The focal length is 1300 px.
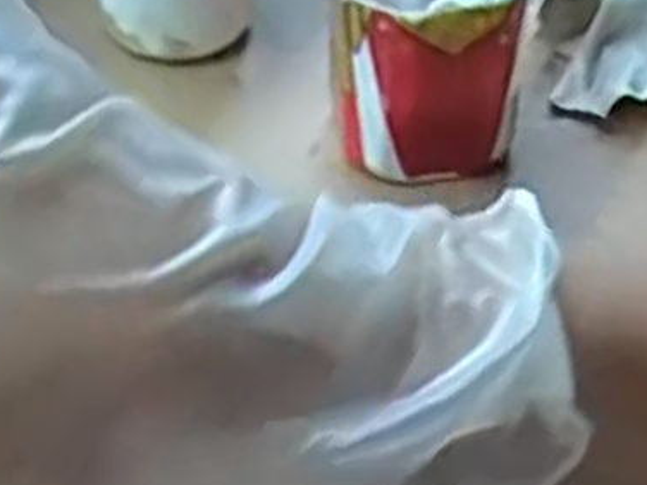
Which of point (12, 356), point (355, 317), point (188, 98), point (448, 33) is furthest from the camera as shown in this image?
point (188, 98)

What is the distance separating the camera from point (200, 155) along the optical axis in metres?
0.160

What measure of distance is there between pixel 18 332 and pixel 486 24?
0.325 metres

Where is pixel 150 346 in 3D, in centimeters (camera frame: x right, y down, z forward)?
(-1.9, 1.1, 14.3)

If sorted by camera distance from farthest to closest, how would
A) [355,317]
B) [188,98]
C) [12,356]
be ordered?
[188,98] > [355,317] > [12,356]

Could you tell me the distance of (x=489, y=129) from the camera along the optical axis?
0.476 metres

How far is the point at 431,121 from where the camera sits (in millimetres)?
468

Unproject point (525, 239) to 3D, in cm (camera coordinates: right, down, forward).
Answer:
(2.9, 0.0, 18.9)

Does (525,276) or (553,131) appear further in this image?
(553,131)

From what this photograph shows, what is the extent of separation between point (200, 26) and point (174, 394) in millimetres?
394

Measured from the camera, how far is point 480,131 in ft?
1.560

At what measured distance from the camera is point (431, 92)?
459 millimetres

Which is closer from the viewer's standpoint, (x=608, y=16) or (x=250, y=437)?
(x=250, y=437)

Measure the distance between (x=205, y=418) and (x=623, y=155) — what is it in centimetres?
37.8

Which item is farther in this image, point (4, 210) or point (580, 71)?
point (580, 71)

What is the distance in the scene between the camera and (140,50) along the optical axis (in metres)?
0.535

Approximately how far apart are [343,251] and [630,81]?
364 millimetres

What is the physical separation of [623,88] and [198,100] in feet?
0.564

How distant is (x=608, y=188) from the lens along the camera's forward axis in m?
0.489

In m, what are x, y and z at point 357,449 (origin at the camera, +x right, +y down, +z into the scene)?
(0.004, 0.025, 0.157)

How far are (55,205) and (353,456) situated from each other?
4.7 centimetres

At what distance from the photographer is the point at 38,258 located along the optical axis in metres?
0.138

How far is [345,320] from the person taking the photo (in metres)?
0.160
